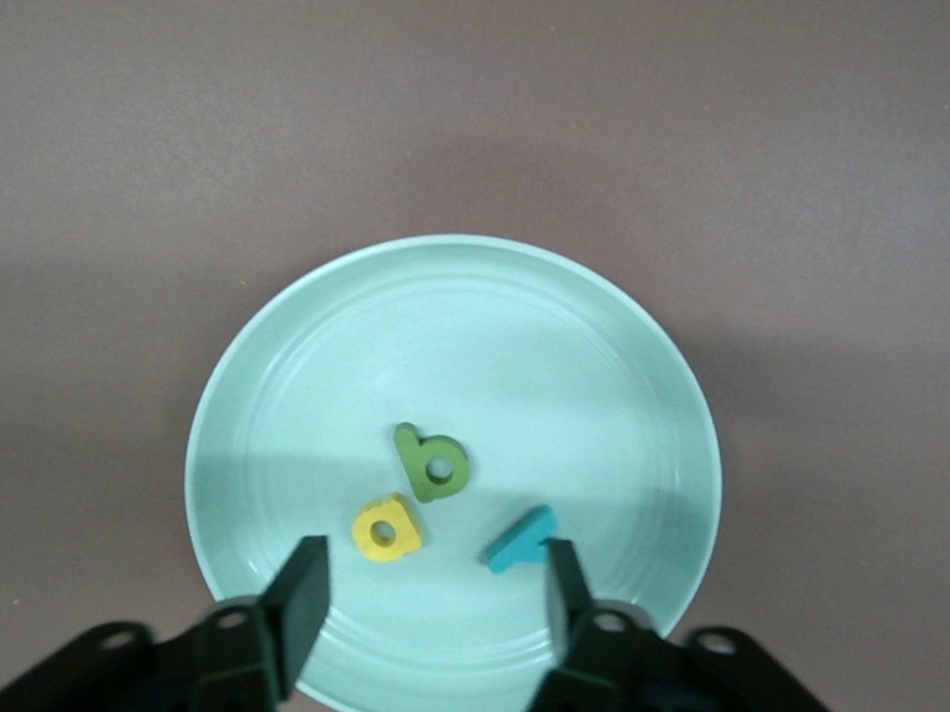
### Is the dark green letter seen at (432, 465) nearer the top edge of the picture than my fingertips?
Yes

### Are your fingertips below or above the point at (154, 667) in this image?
Above

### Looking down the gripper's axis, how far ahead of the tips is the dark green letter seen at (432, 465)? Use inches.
Approximately 3 inches

